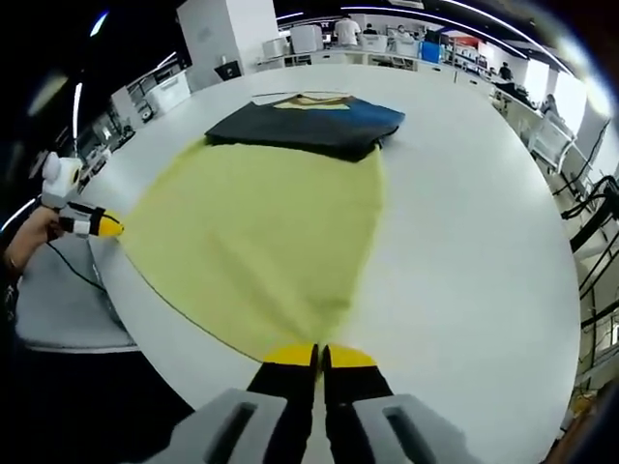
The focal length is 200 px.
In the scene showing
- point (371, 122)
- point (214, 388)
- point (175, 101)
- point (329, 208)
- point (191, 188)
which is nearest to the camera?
point (214, 388)

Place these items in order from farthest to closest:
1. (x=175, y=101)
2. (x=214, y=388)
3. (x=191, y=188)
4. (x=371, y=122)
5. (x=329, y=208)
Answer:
(x=175, y=101), (x=371, y=122), (x=191, y=188), (x=329, y=208), (x=214, y=388)

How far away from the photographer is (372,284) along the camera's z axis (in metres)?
0.135

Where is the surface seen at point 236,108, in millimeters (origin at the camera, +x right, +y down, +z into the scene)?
(-205, -356, 397)

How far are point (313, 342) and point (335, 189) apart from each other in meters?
0.130

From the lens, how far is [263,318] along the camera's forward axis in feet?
0.417

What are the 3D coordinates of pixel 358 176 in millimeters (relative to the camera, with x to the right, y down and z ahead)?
(41, -72, 191)

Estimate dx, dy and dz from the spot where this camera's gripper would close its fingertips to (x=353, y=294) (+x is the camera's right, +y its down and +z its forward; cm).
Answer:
(1.3, -2.5, 0.4)

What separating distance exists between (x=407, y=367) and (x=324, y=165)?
19.5 centimetres

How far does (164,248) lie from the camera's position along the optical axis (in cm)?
17.0

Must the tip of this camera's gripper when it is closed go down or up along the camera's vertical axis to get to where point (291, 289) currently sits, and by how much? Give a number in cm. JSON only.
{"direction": "up", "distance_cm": 2.8}

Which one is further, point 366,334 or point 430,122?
point 430,122

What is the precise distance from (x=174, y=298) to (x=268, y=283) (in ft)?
0.303

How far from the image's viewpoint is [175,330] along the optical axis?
0.130 m

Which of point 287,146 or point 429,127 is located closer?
point 287,146

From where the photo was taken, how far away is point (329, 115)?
0.891 feet

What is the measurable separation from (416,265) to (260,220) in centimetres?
13.2

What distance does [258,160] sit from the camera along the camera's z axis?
0.719 ft

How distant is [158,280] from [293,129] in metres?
0.253

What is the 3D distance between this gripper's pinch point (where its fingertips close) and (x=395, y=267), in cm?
6.3

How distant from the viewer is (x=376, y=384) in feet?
0.220

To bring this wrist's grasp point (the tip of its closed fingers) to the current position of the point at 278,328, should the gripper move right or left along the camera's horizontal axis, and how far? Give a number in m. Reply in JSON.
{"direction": "left", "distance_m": 0.037}

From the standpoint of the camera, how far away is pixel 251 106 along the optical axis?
0.336m

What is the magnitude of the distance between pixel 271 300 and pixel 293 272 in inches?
1.00

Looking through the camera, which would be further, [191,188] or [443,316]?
[191,188]

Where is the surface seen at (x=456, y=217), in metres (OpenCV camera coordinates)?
(0.128, -0.030, 0.156)

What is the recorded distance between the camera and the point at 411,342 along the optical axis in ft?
0.364
